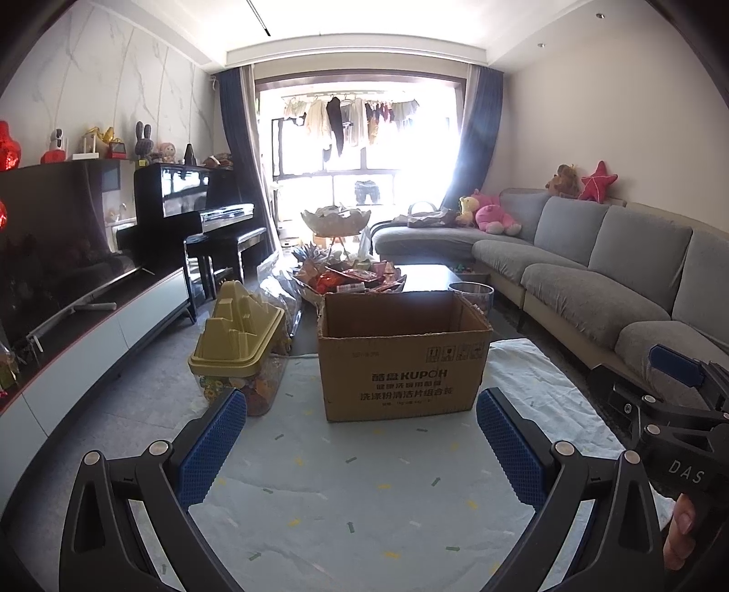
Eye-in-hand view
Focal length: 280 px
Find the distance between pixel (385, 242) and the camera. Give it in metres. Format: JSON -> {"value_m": 2.03}
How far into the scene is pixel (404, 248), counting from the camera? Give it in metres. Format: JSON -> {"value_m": 2.02}
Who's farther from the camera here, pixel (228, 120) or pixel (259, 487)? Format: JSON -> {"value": "pixel (228, 120)"}
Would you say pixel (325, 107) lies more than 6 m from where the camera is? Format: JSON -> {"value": false}
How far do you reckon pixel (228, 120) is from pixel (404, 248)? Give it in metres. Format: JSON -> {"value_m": 2.23}
